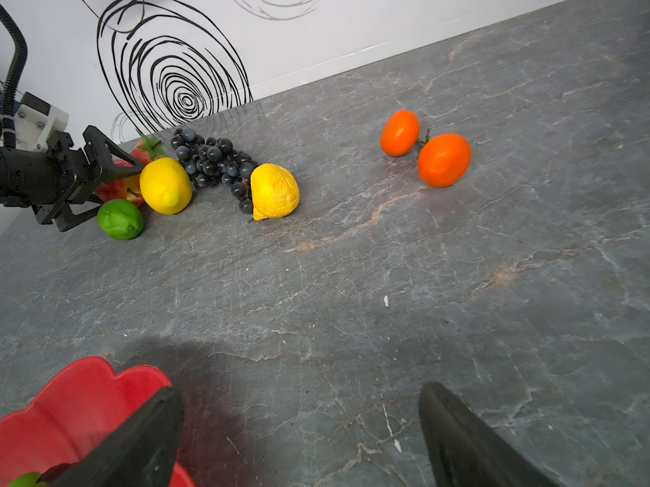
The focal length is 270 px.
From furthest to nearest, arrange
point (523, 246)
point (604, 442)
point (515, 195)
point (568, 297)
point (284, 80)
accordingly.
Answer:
point (284, 80)
point (515, 195)
point (523, 246)
point (568, 297)
point (604, 442)

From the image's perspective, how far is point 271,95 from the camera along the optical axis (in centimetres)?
48.3

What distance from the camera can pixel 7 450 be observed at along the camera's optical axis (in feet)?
0.65

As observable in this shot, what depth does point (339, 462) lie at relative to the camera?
0.18 m

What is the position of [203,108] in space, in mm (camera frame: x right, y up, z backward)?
(-263, 272, -563)

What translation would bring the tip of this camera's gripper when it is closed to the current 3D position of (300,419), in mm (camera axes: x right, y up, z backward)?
(-8, -68, -100)

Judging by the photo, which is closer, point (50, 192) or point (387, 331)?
point (387, 331)

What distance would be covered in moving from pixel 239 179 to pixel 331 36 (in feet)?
0.97

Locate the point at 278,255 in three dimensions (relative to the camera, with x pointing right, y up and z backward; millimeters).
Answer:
(-50, -11, -281)

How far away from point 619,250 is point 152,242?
0.46m

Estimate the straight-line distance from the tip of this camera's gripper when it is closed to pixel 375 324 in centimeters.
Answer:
13.3

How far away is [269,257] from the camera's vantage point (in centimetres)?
28.3

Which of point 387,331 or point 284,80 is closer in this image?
point 387,331

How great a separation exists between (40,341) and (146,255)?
0.16 m

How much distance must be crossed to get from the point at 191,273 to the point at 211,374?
0.12 m

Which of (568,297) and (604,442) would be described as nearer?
(604,442)

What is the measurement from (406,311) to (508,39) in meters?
0.38

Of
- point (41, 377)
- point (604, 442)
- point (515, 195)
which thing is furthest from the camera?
point (41, 377)

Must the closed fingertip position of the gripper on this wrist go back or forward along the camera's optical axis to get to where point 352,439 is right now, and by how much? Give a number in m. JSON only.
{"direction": "forward", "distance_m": 0.086}

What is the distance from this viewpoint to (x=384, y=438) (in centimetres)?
17.8

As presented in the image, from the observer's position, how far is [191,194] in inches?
14.34

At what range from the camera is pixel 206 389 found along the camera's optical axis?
0.730ft

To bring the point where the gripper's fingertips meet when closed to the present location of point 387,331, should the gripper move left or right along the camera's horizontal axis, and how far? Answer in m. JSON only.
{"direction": "right", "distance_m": 0.056}

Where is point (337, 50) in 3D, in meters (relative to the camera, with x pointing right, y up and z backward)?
(0.019, 0.311, -0.468)

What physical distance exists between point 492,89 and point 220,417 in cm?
41.6

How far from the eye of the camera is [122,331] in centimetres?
28.1

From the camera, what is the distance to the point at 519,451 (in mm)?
160
